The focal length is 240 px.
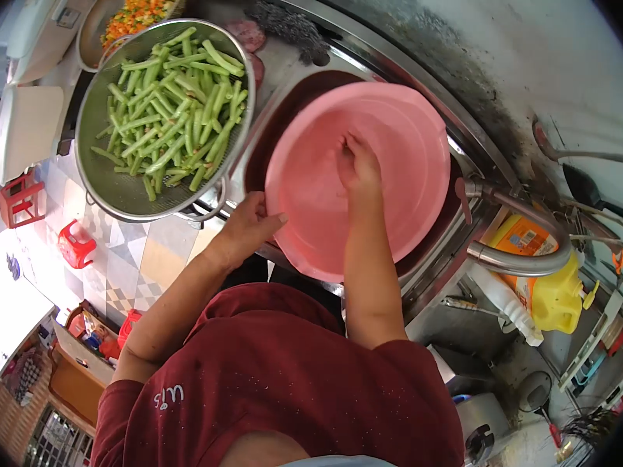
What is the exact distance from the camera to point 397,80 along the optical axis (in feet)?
1.127

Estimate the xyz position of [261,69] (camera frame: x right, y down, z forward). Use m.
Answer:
(-0.082, -0.277, 0.331)

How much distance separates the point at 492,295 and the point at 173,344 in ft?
1.812

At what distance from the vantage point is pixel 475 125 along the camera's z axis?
0.318m

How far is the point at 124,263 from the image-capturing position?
4.071ft

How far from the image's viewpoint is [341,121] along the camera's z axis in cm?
47.9

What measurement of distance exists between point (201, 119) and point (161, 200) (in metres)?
0.132

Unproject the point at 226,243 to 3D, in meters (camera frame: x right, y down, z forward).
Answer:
(-0.102, 0.012, 0.275)

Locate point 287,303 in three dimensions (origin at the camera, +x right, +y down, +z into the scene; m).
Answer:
(-0.039, 0.113, 0.379)

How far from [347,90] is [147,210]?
337 millimetres

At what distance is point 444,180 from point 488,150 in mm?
129

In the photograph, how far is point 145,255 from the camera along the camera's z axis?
4.003 feet

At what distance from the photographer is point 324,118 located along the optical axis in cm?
47.4

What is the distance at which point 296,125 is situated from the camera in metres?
0.316

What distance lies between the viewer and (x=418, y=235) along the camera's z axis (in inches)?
20.02

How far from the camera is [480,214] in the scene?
468 millimetres
